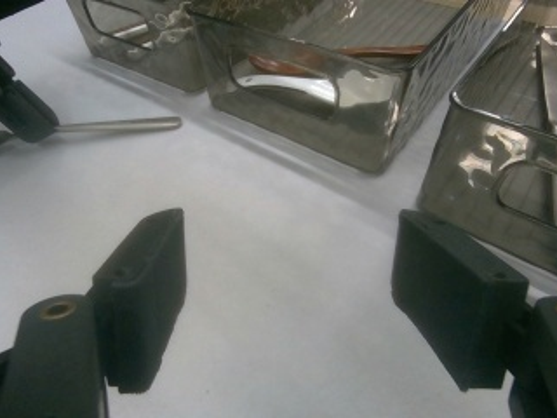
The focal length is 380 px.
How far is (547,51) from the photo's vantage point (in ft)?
1.04

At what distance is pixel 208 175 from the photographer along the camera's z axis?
10.10 inches

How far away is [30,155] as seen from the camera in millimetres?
277

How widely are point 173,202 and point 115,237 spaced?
0.136 feet

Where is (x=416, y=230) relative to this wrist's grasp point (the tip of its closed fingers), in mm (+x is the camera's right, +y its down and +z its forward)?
(31, -4, -21)

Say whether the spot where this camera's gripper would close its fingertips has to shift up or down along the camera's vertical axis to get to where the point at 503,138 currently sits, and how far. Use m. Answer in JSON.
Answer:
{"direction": "up", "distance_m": 0.038}

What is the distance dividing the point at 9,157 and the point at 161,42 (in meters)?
0.15

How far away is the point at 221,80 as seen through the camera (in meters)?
0.27

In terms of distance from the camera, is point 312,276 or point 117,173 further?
point 117,173

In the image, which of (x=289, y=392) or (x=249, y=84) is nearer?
(x=289, y=392)

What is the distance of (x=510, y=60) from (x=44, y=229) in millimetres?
372

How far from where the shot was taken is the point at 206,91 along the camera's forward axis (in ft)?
1.03

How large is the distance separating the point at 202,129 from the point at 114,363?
0.777 feet

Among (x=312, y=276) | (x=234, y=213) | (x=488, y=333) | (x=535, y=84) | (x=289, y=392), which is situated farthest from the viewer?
(x=535, y=84)

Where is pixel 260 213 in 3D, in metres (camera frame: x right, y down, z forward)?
(-0.012, 0.003, 0.235)

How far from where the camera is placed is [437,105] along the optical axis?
0.29 meters

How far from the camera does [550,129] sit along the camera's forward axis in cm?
25.8

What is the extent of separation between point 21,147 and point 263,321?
24.0 centimetres

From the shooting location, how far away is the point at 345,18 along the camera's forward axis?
38.0 cm

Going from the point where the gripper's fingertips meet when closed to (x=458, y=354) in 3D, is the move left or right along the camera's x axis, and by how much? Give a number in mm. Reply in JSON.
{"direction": "right", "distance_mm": 34}

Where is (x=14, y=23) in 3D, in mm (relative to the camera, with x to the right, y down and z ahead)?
(-309, -217, 420)

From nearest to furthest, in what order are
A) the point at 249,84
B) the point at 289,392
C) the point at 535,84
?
the point at 289,392
the point at 249,84
the point at 535,84

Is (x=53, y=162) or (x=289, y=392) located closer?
(x=289, y=392)

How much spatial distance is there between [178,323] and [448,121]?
0.539ft

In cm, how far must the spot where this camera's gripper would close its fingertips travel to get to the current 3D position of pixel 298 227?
11.5

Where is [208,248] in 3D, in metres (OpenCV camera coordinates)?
(-0.042, 0.023, 0.220)

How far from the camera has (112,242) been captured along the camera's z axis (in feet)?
0.74
